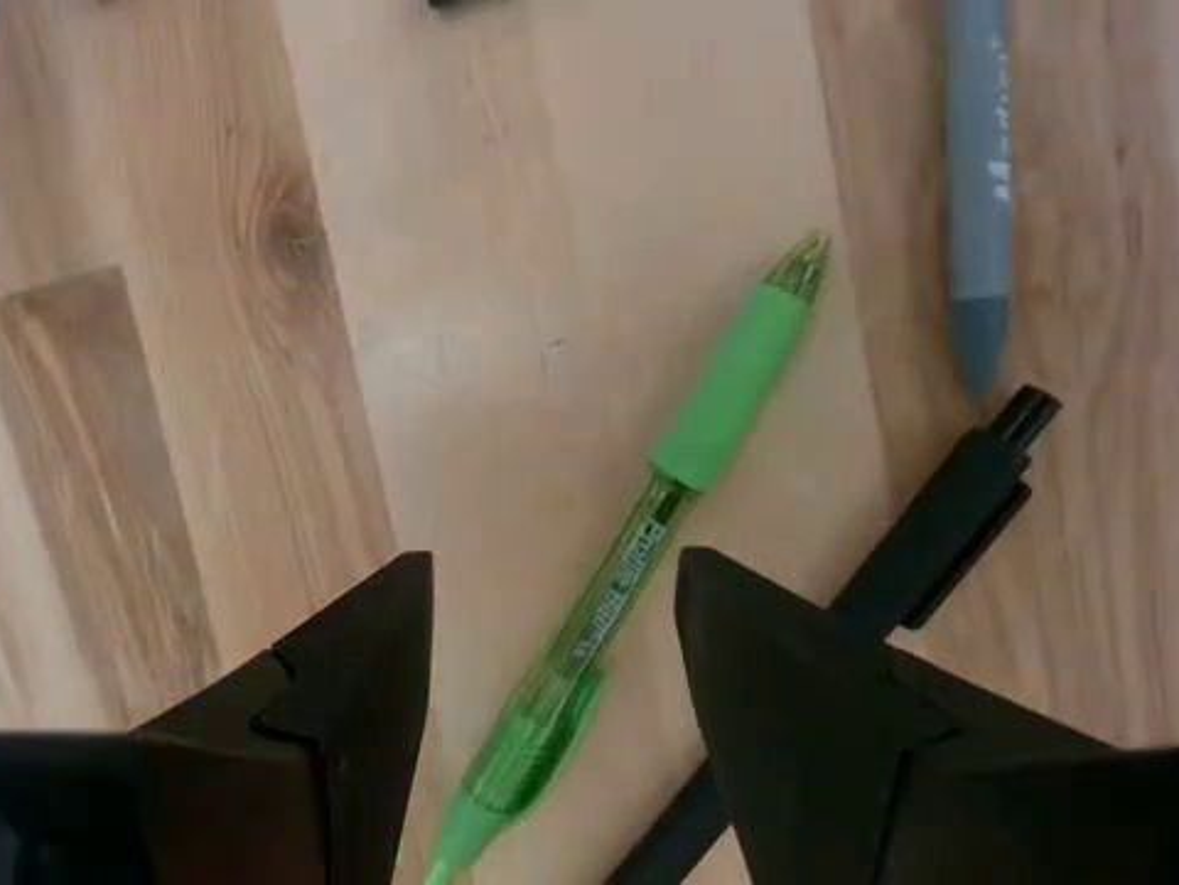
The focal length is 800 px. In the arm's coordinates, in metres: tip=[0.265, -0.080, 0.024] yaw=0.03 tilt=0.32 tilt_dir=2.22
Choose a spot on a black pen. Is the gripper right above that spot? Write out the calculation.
Black pen: at (929, 534)
Spot straight below the gripper: (581, 536)
Error right in the picture ≈ 0.056 m
Error up in the picture ≈ 0.004 m
Picture right, in the arm's axes = (cos(yaw), sin(yaw)) = (cos(0.03), sin(0.03)) = (1.000, 0.030)
Picture up, in the arm's axes = (-sin(yaw), cos(yaw)) = (-0.030, 1.000)
Move = error right · picture right + error up · picture up = 0.056 · (1.000, 0.030) + 0.004 · (-0.030, 1.000) = (0.056, 0.006) m
New position = tip + move = (0.265, -0.080) + (0.056, 0.006) = (0.321, -0.074) m
Distance to move = √(0.056² + 0.006²) = 0.056 m
Lined up (within 0.02 m)? 0.056 ≥ 0.02, so no
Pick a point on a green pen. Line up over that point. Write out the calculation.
Green pen: at (639, 554)
Spot straight below the gripper: (581, 536)
Error right in the picture ≈ 0.010 m
Error up in the picture ≈ -0.002 m
Picture right, in the arm's axes = (cos(yaw), sin(yaw)) = (cos(0.03), sin(0.03)) = (1.000, 0.030)
Picture up, in the arm's axes = (-sin(yaw), cos(yaw)) = (-0.030, 1.000)
Move = error right · picture right + error up · picture up = 0.010 · (1.000, 0.030) + (-0.002) · (-0.030, 1.000) = (0.010, -0.002) m
New position = tip + move = (0.265, -0.080) + (0.010, -0.002) = (0.275, -0.082) m
Distance to move = √(0.010² + (-0.002)²) = 0.010 m
Lined up before moving (within 0.02 m)? 0.010 < 0.02, so yes
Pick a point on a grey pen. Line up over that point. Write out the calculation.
Grey pen: at (983, 200)
Spot straight below the gripper: (581, 536)
Error right in the picture ≈ 0.062 m
Error up in the picture ≈ 0.056 m
Picture right, in the arm's axes = (cos(yaw), sin(yaw)) = (cos(0.03), sin(0.03)) = (1.000, 0.030)
Picture up, in the arm's axes = (-sin(yaw), cos(yaw)) = (-0.030, 1.000)
Move = error right · picture right + error up · picture up = 0.062 · (1.000, 0.030) + 0.056 · (-0.030, 1.000) = (0.060, 0.058) m
New position = tip + move = (0.265, -0.080) + (0.060, 0.058) = (0.325, -0.022) m
Distance to move = √(0.060² + 0.058²) = 0.083 m
Lined up before moving (within 0.02 m)? 0.083 ≥ 0.02, so no
